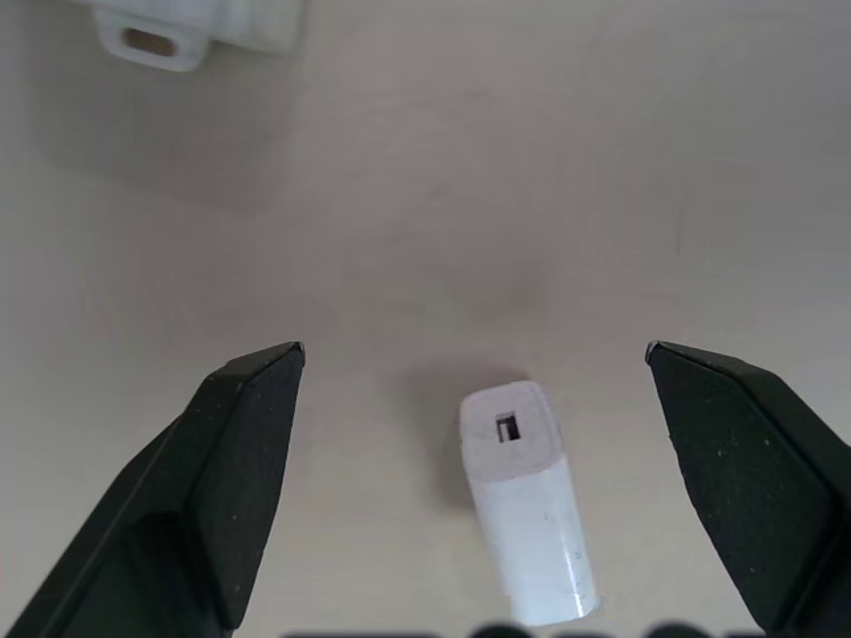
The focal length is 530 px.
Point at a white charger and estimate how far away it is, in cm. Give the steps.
Location: (525, 511)
Edges: (479, 518), (573, 492)
Size in the image = √((573 - 479)² + (518 - 492)²) = 98 px
True size ≈ 2.3 cm
Distance = focal length · true size / size in the image = 530 · 2.3 / 98 = 12.4 cm
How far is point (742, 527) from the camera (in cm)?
7.3
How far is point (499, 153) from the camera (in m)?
0.12
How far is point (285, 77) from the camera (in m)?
0.12
